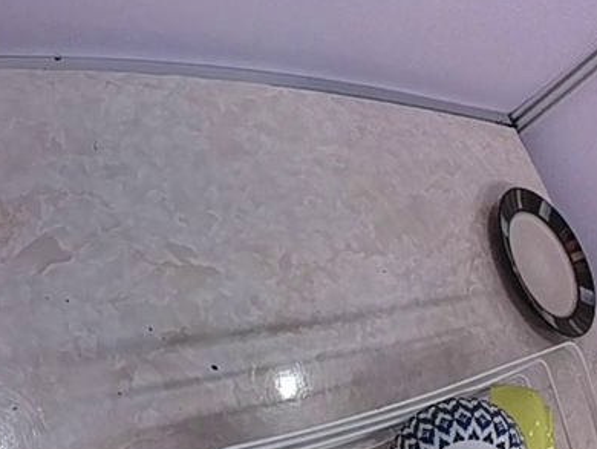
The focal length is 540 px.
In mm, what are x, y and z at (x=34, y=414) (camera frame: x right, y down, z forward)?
(-174, 125, 313)

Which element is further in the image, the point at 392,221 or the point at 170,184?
the point at 392,221

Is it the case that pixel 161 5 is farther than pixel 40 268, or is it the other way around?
pixel 161 5

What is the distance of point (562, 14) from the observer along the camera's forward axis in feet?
2.298

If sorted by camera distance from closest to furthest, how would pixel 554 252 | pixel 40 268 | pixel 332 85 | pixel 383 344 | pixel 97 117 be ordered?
1. pixel 40 268
2. pixel 97 117
3. pixel 383 344
4. pixel 332 85
5. pixel 554 252

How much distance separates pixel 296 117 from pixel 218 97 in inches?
3.68

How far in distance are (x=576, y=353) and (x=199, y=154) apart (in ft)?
1.865

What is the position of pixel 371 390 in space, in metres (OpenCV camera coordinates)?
(0.067, 0.146, 0.466)

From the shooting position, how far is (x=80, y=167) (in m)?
0.425

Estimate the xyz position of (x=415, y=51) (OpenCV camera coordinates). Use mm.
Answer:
(160, -232, 694)

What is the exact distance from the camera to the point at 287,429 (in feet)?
1.327

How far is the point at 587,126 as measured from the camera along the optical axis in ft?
2.780

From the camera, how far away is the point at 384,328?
0.508 metres

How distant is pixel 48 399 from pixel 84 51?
0.350m

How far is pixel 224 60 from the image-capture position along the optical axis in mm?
593

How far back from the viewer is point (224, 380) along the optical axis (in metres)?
0.398

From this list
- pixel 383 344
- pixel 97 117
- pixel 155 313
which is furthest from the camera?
pixel 383 344

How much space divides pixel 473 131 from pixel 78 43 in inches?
22.72

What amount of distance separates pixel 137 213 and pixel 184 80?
176 millimetres

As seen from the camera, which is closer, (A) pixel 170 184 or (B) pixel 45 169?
(B) pixel 45 169

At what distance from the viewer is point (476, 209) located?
2.285 feet

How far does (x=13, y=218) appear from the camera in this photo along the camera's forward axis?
1.221ft

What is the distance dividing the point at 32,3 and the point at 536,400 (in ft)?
1.858
